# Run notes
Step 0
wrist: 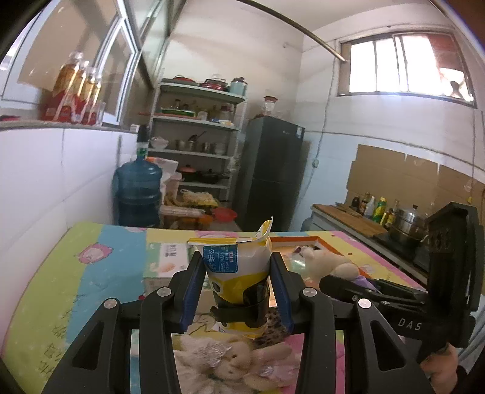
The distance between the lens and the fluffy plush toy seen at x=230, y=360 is 13.9 centimeters.
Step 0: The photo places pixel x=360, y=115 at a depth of 148.3 centimeters.
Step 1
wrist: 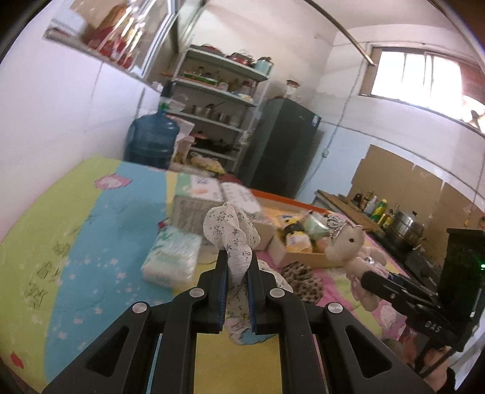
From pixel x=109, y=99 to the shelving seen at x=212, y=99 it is 188.1 centimeters.
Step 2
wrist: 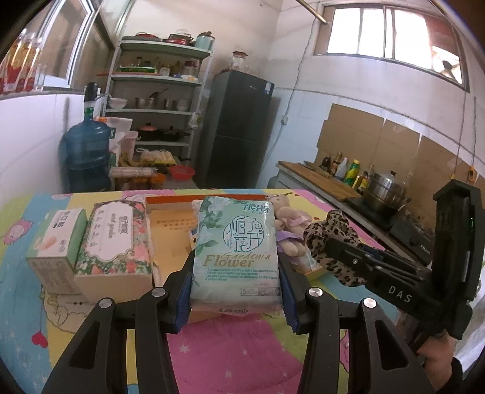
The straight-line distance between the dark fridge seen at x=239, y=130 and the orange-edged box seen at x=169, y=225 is 186.3 centimeters.
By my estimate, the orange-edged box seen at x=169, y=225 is 30.4 centimeters from the camera.
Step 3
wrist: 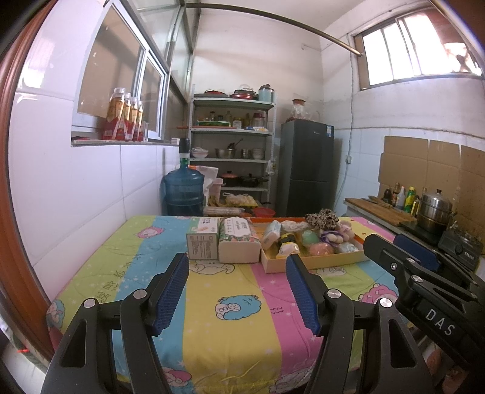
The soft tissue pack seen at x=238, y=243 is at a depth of 37.2 centimeters.
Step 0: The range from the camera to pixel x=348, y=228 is 107.2 centimeters.
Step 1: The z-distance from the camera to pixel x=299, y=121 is 191.2 centimeters.
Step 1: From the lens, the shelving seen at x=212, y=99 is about 201.4 centimeters away.
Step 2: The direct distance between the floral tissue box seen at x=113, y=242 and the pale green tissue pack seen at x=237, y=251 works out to 14.6 centimeters.
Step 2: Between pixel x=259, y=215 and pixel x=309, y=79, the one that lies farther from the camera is pixel x=309, y=79.
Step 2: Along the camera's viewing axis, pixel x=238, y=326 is 17.9 centimeters out.
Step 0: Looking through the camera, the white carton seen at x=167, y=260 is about 25.2 centimeters away.
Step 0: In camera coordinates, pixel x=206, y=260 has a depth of 11.2 centimeters.
